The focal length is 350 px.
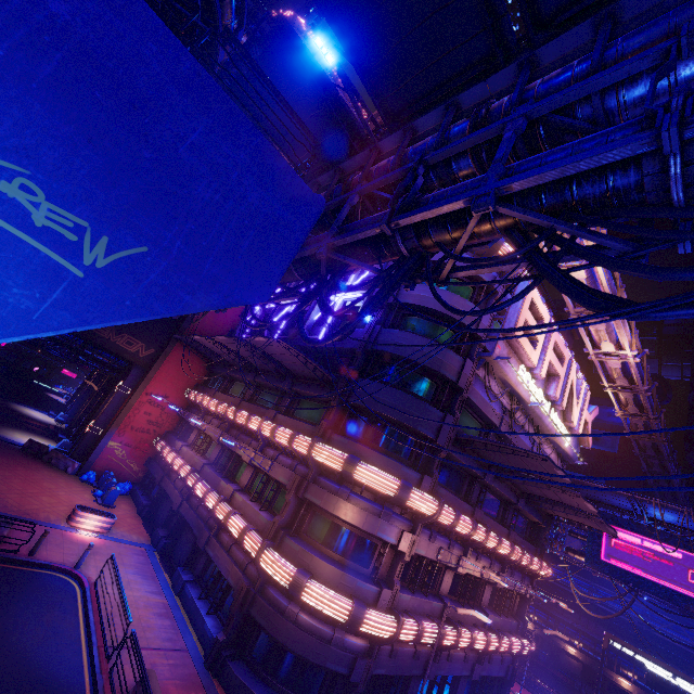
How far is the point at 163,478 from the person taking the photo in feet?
84.4

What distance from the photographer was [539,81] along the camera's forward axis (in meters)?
7.60

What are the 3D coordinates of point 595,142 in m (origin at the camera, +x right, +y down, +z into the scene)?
(4.00, -3.28, 5.57)

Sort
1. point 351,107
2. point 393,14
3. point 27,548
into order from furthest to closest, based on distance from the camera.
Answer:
point 351,107
point 27,548
point 393,14

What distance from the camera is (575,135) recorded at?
736cm

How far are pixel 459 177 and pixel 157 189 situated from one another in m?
7.47

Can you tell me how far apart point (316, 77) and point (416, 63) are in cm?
345

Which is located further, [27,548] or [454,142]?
[27,548]

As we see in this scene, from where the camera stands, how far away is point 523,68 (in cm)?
800

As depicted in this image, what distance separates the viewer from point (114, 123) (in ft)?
17.1

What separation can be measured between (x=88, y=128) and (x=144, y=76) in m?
1.30

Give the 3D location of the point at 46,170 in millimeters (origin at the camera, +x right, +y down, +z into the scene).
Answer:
(-4109, -2406, 4738)

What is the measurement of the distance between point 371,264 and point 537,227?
15.3 feet

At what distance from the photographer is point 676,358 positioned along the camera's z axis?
228 ft

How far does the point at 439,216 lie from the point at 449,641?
18.4m

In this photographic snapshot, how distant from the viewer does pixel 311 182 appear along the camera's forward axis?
1459cm

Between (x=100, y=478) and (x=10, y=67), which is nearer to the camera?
(x=10, y=67)

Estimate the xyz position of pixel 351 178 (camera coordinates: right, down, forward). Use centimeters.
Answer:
(17, -596, 1227)

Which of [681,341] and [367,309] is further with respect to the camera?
[681,341]

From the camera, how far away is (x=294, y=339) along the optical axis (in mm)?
24156

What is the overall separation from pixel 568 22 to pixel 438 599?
71.0 ft

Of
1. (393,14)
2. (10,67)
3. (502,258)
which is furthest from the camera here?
(393,14)

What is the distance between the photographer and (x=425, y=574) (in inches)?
661
